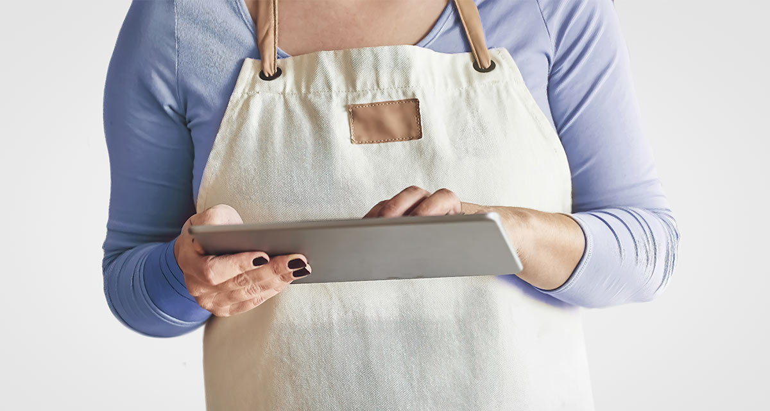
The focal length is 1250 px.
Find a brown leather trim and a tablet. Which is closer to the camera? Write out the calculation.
Brown leather trim: pixel (385, 121), depth ≈ 113.4 cm
Tablet: pixel (376, 245), depth ≈ 89.6 cm
Comparison: 89.6 < 113.4
Closer to the camera: tablet
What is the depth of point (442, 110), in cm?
114.3
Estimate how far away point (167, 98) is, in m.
1.18
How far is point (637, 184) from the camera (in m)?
1.16
